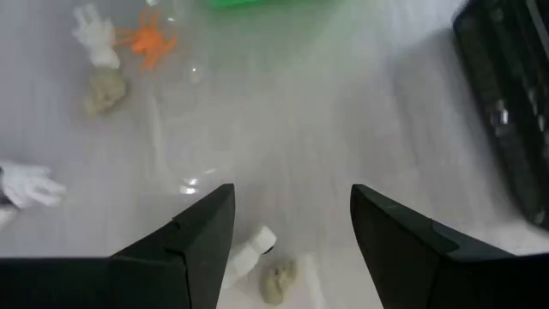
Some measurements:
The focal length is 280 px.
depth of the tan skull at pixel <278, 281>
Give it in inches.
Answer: 5.7 inches
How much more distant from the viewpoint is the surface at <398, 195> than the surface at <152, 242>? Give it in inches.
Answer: 3.7 inches
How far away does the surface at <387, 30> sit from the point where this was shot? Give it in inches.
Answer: 6.6 inches
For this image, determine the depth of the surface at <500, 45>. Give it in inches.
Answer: 5.3 inches
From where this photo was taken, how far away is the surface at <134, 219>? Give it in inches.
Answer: 5.7 inches
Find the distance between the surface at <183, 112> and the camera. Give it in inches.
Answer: 6.0 inches
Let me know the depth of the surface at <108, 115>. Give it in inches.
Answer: 5.9 inches
